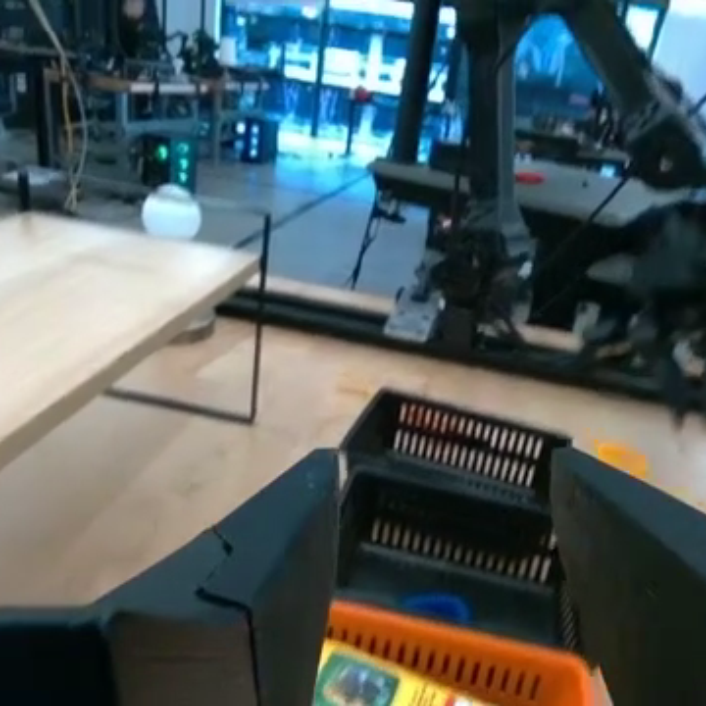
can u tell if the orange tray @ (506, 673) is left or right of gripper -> right
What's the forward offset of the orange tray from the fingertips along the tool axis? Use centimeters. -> 12.7
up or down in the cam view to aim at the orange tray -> down
